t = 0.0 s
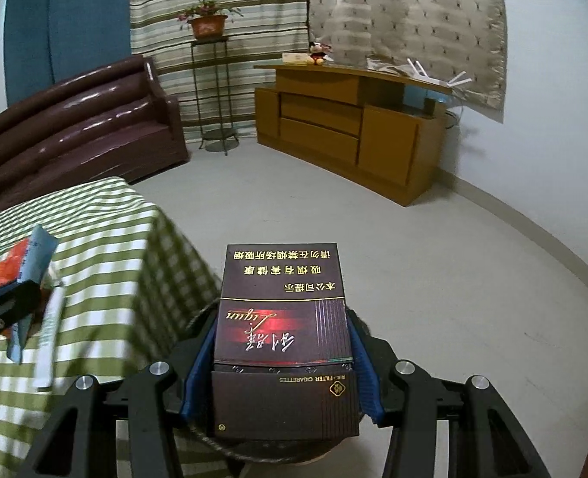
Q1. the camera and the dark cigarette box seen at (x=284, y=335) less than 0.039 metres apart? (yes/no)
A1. no

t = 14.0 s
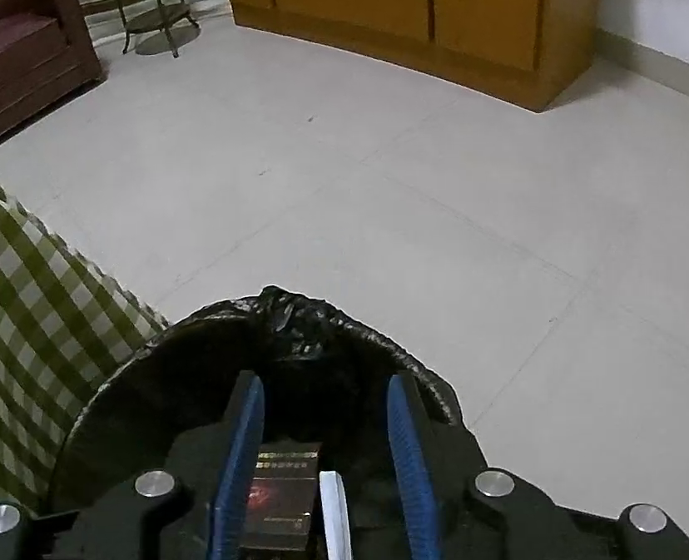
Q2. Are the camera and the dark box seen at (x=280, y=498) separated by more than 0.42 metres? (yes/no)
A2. no

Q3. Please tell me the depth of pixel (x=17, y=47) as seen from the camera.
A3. about 1.318 metres

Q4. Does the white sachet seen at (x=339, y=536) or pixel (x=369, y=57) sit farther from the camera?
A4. pixel (x=369, y=57)

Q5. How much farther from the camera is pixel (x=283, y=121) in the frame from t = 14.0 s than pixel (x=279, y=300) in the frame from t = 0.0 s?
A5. 1.180 metres

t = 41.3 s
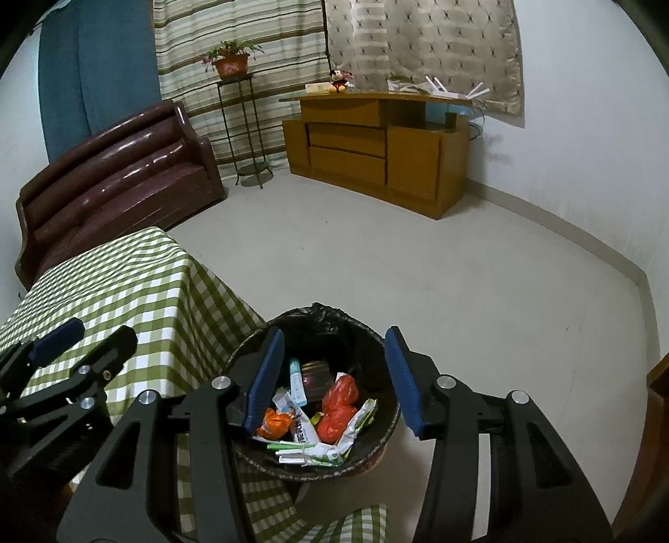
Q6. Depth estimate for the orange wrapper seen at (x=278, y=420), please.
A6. about 0.261 metres

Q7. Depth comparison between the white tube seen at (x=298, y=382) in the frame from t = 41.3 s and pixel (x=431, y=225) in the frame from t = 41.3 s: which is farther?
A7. pixel (x=431, y=225) in the frame from t = 41.3 s

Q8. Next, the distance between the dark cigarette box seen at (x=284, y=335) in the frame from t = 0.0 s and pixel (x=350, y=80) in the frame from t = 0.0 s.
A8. about 1.335 metres

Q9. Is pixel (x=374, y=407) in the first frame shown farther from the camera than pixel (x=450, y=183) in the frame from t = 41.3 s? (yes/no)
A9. no

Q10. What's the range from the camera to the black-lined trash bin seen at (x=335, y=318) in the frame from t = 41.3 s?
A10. about 0.312 metres

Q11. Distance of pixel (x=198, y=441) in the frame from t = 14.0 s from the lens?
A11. about 0.089 metres

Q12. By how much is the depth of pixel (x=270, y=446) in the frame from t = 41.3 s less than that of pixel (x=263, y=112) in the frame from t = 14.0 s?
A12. 1.085 metres

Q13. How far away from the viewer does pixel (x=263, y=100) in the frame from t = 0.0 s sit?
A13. about 1.695 metres

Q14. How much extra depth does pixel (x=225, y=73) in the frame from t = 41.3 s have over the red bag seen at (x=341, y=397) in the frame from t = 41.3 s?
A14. about 0.992 metres

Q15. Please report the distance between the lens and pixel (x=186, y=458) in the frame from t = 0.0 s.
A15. about 0.173 metres

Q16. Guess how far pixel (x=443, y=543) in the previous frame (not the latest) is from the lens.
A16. about 0.068 metres

